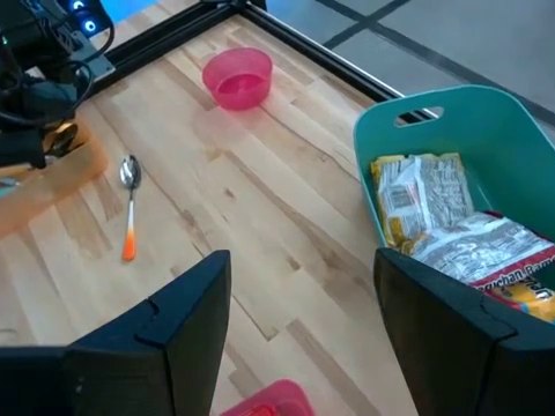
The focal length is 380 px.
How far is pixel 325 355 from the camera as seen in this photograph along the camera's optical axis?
413 mm

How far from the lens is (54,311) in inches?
18.83

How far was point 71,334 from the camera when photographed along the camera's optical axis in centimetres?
46.0

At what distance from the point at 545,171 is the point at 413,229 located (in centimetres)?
14.5

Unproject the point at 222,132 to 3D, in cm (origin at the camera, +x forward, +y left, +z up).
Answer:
(61.0, 8.8, 12.2)

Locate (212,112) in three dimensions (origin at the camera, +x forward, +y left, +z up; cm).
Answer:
(63.8, 11.0, 16.1)

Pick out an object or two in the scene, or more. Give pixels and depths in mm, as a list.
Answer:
- teal basket [554,173]: 380 mm

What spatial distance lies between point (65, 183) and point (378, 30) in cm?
203.8

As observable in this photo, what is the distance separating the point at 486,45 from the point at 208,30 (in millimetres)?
1801

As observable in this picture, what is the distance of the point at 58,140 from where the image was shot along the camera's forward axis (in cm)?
63.1

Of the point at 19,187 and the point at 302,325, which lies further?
the point at 19,187

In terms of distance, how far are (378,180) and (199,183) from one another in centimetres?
25.6

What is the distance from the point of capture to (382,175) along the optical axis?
477 mm

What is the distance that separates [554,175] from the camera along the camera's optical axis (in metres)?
0.38

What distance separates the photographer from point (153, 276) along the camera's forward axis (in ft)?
1.60

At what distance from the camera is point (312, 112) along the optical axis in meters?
0.61

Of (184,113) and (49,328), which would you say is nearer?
(49,328)

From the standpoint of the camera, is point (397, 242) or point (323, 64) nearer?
point (397, 242)
